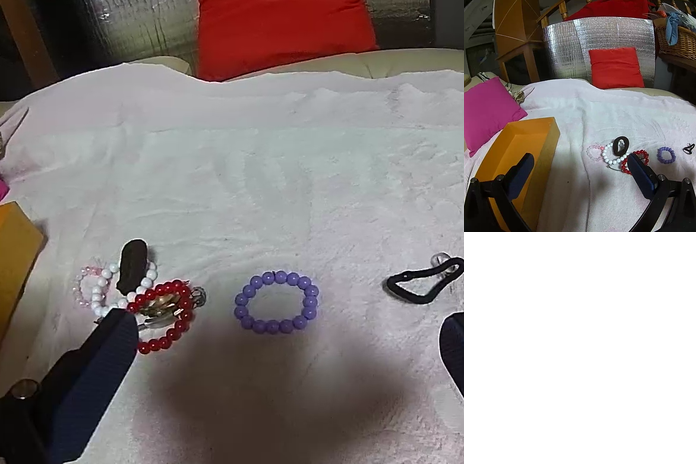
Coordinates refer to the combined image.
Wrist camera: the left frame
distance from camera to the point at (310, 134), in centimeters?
Approximately 40.1 centimeters.
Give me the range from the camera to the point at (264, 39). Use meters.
I'd estimate 0.699 meters.
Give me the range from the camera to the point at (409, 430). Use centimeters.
Close to 16.9 centimeters.
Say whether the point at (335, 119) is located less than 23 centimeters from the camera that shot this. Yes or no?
No
